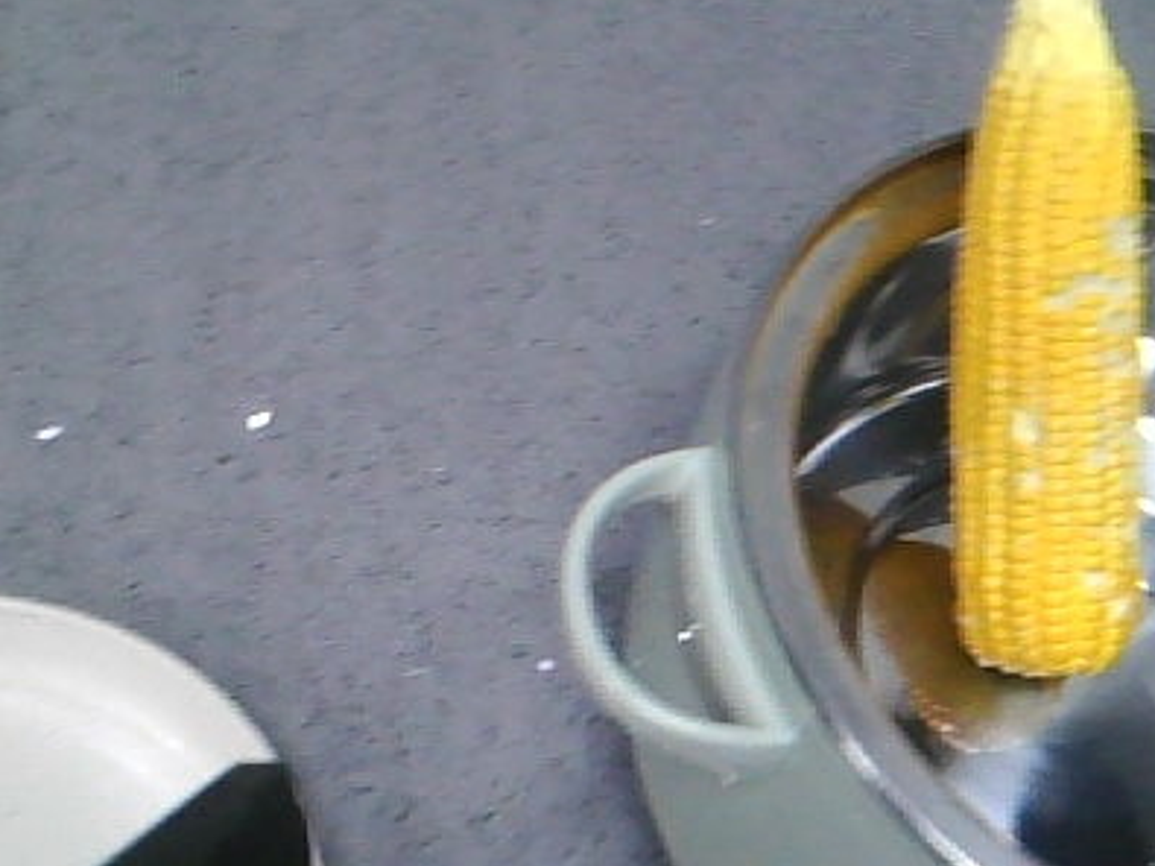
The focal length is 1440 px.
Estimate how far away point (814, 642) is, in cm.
29.9
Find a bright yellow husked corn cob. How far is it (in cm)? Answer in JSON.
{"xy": [1048, 282], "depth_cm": 35.0}
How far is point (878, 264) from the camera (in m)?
0.369
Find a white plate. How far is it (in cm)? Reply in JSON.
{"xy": [36, 729], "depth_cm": 36.6}
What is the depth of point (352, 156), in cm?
50.2
